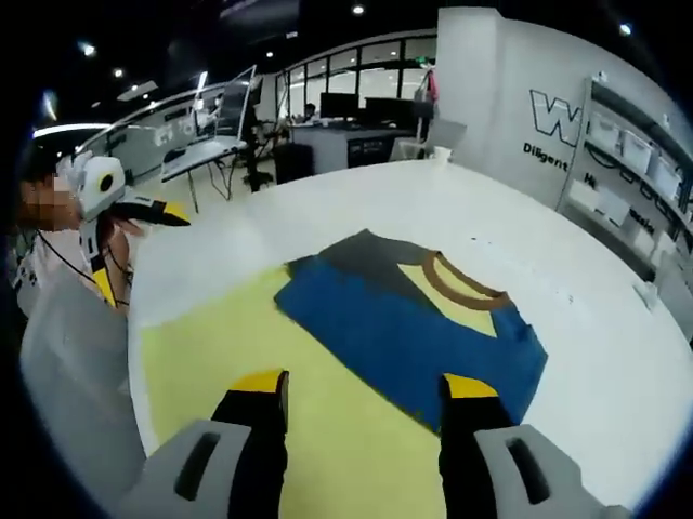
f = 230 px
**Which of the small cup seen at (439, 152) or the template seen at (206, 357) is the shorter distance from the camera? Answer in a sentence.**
In this photo, of the small cup seen at (439, 152) and the template seen at (206, 357), the one closer to the camera is the template.

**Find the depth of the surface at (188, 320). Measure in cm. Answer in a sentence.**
Looking through the camera, the surface at (188, 320) is about 22.6 centimeters away.

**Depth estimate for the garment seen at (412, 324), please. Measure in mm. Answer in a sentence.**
Measured from the camera, the garment seen at (412, 324) is 242 millimeters away.

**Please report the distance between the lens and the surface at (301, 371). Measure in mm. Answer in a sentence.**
From where the picture was taken, the surface at (301, 371) is about 197 millimeters away.

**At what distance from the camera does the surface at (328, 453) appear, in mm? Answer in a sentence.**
The distance from the camera to the surface at (328, 453) is 140 millimeters.

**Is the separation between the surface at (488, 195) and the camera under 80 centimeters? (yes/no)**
yes

